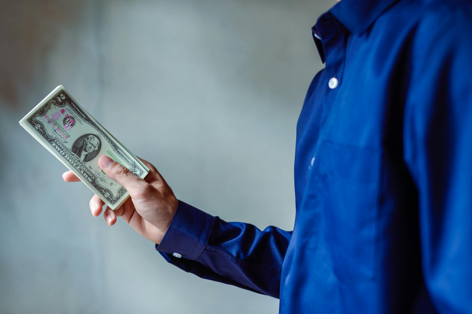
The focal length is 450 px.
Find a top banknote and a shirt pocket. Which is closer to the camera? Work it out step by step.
Top banknote: pixel (81, 144), depth ≈ 60.9 cm
Shirt pocket: pixel (349, 207), depth ≈ 39.7 cm
Comparison: 39.7 < 60.9
Answer: shirt pocket
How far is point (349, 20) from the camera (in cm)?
41.2
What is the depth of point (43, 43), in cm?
73.9
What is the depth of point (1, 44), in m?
0.712
